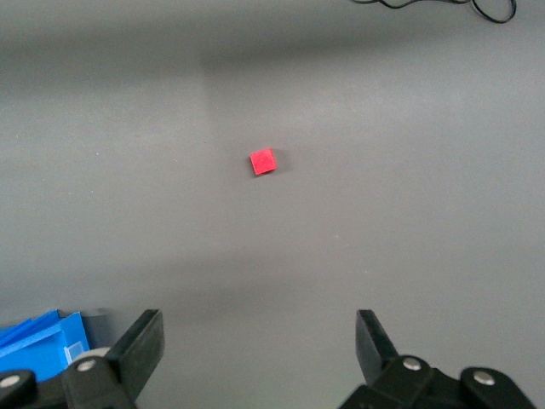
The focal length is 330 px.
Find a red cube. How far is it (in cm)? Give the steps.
Pixel: (262, 161)
Edge pixels: (251, 165), (275, 158)
Size in the image = √((275 − 251)² + (165 − 158)²) = 25 px
Physical size ≈ 4.3 cm
Depth = focal length × physical size / size in the image = 330 × 4.3 / 25 = 56.8 cm
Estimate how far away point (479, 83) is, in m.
0.547
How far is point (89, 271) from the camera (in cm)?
62.0
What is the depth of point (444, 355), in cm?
61.8
